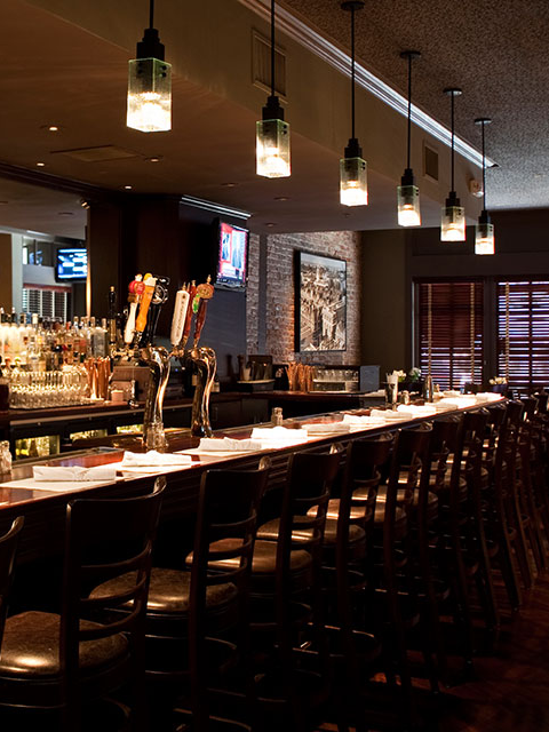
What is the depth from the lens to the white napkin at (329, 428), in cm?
496.5
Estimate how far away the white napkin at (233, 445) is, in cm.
409.0
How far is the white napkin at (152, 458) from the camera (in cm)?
356.2
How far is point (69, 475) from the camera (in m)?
3.098
